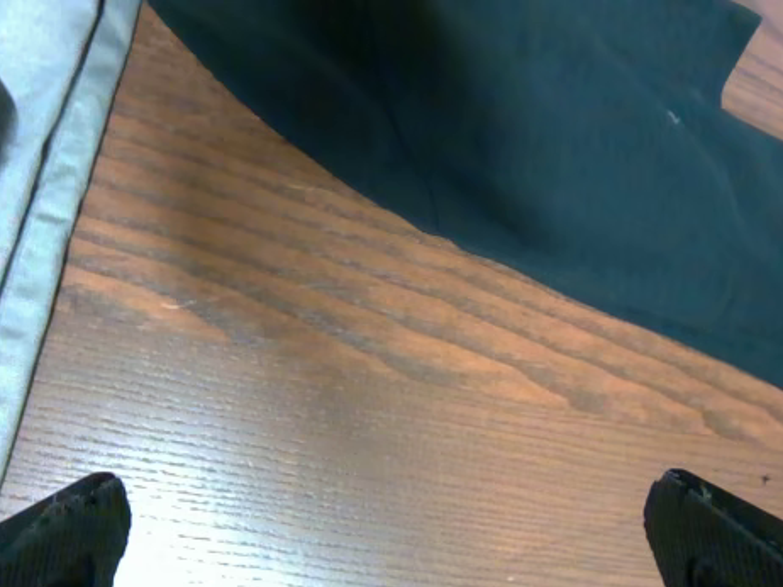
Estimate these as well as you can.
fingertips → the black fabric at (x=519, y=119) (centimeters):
21.3
